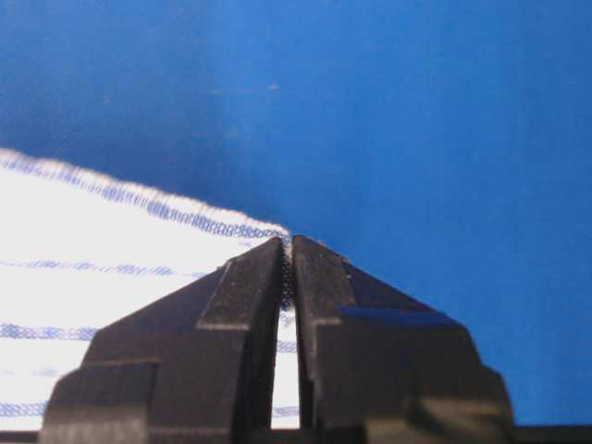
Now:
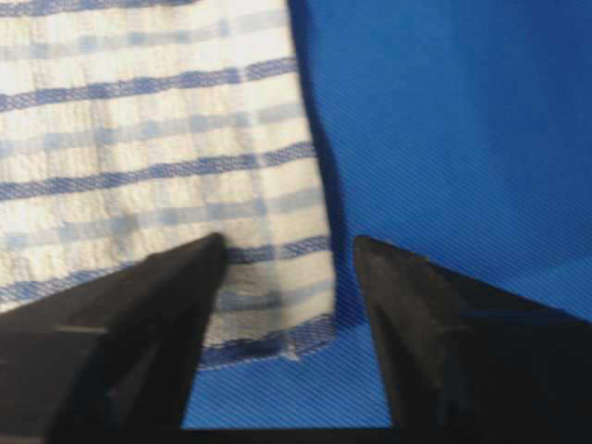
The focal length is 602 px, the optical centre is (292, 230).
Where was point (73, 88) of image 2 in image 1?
[161, 267]
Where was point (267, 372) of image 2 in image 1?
out of view
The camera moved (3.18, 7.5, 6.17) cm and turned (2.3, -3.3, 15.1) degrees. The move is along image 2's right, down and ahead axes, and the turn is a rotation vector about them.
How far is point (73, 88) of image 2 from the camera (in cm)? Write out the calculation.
Same point in image 1: (161, 267)
Lens distortion: small
Without the rotation = (161, 267) rotated by (-2.3, 3.3, -15.1) degrees = (213, 319)
Disparity in y = 319 − 88 = 231 px
Pixels from centre = 319 − 230 = 89 px
Depth = (focal length × move down − pixels from centre × move ahead) / disparity = (602 × 7.5 − 89 × 6.17) / 231 = (4515 − 549.13) / 231 = 3965.87 / 231 = 17.2 cm
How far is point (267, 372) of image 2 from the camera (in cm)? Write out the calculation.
Same point in image 1: out of view, so can't triangulate
Depth by eye ≈ 17.3 cm
